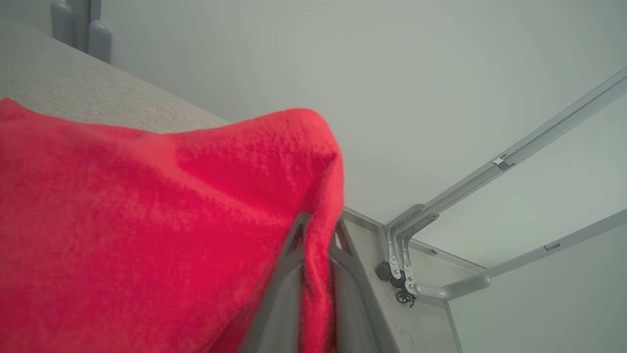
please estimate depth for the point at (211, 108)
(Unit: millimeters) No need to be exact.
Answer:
594 mm
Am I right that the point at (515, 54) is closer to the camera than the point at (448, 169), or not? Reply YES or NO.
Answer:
YES
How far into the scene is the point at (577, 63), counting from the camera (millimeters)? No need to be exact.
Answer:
495 mm
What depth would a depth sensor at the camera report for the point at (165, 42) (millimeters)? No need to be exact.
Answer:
493 mm
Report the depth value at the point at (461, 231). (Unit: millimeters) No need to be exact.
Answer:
910 mm
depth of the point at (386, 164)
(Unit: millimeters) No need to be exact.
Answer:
711 mm
